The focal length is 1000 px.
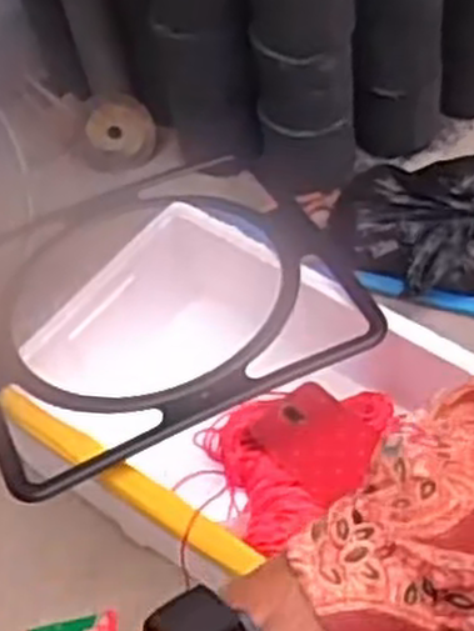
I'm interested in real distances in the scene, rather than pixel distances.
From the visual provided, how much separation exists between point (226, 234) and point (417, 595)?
64.3cm

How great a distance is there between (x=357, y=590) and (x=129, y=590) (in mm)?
608

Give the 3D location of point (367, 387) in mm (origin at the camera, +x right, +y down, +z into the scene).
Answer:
(120, 67, 910)

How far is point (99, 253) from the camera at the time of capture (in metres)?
0.98

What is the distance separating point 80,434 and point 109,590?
0.537 feet

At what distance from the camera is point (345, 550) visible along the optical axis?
320mm

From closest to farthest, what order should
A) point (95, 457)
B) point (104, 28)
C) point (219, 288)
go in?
1. point (95, 457)
2. point (219, 288)
3. point (104, 28)

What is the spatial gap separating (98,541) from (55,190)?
443mm

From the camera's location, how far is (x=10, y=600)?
2.964 ft

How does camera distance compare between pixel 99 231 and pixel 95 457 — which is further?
pixel 99 231

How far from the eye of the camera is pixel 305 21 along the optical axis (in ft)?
3.12

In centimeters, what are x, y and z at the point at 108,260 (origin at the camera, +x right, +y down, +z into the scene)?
(-12.2, -5.2, 97.9)

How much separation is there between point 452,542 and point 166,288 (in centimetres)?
62.9

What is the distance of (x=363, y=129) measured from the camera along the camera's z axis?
1126 mm

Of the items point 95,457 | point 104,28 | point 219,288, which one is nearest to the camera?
point 95,457

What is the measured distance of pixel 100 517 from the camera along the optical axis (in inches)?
36.35

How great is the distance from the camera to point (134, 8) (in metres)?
1.03

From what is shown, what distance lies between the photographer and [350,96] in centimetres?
103.9

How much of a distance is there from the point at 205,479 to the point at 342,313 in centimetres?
20.0

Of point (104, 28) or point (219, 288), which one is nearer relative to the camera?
point (219, 288)

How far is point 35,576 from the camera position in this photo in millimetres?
912

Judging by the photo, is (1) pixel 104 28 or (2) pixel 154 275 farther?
(1) pixel 104 28

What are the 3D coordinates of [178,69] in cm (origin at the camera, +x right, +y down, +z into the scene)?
(-5.9, -25.4, 104.7)
